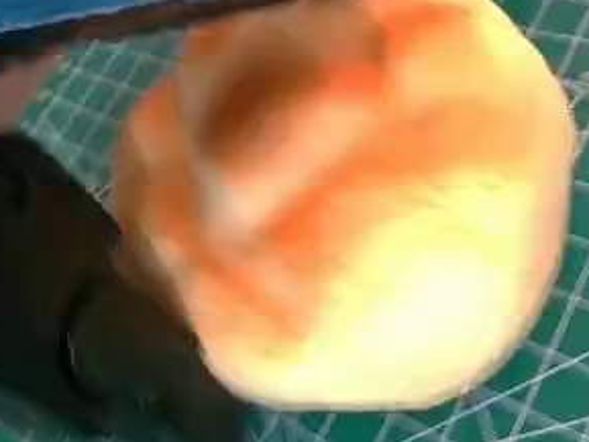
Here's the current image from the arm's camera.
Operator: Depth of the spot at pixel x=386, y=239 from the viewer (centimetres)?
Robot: Around 10.9 centimetres.
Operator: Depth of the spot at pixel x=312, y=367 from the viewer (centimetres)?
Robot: Around 11.2 centimetres.
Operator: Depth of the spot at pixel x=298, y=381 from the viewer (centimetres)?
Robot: Around 11.3 centimetres.
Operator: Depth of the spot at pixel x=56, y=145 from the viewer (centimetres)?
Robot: Around 20.6 centimetres.
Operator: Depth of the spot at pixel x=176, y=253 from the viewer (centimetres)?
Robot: Around 11.2 centimetres.
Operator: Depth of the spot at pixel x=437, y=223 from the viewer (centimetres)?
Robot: Around 10.8 centimetres.
